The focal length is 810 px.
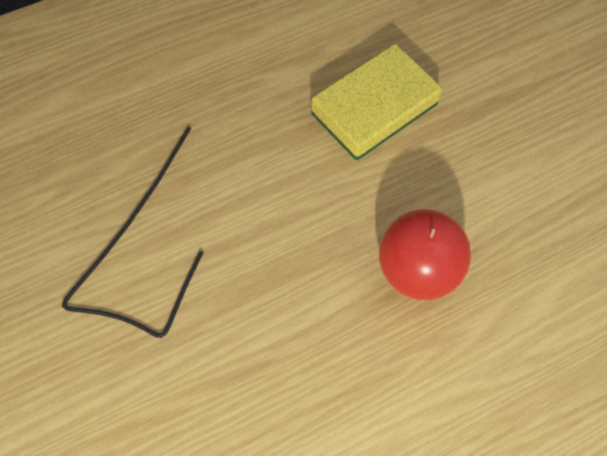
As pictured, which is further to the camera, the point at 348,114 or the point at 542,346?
the point at 348,114

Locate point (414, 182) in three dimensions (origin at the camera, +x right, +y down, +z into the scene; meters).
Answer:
(0.101, -0.042, 0.735)

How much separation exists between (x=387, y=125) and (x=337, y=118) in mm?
46

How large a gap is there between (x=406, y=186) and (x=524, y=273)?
5.13 inches

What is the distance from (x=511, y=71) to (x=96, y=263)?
43.7 cm

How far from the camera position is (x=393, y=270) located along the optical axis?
64.2 centimetres

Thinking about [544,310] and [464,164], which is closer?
[544,310]

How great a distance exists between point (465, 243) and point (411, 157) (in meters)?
0.132

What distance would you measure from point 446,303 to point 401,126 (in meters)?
0.176

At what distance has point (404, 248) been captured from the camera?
63.4 cm

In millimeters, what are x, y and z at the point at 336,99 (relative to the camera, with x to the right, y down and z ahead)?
(30, -119, 742)

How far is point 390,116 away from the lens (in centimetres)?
73.5

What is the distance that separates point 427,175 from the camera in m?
0.738

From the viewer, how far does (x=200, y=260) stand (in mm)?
694

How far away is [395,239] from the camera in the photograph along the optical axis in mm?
642

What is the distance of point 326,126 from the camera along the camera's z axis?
75.3 centimetres

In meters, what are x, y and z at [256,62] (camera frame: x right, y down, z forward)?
(-0.046, -0.162, 0.792)

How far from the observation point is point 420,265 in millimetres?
629

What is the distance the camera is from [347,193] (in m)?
0.729

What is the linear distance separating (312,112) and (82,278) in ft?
0.845

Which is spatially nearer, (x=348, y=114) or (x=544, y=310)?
(x=544, y=310)
